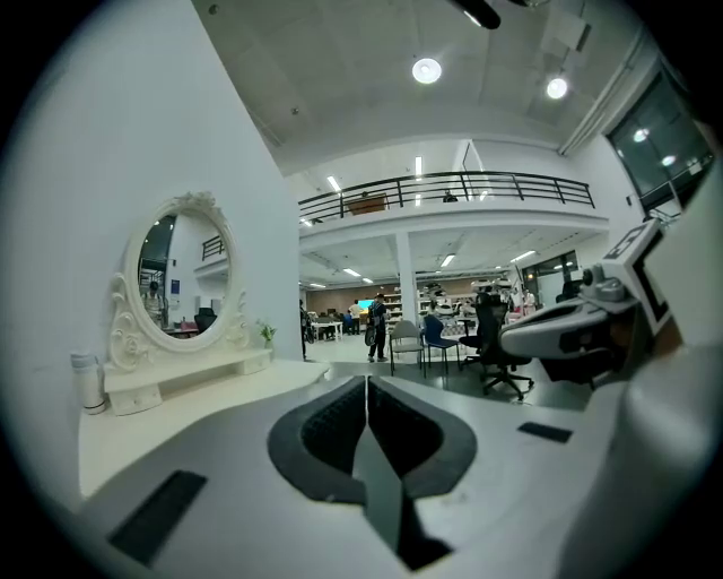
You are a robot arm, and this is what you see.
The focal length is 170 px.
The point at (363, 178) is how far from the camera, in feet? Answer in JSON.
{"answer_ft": 15.6}
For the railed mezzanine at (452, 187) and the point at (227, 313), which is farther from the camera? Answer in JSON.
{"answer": "railed mezzanine at (452, 187)"}
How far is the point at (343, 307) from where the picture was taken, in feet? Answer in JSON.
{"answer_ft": 18.5}
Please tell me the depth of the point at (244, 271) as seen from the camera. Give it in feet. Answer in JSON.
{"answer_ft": 2.8}
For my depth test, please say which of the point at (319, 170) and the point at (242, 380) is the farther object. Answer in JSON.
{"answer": "point at (319, 170)"}
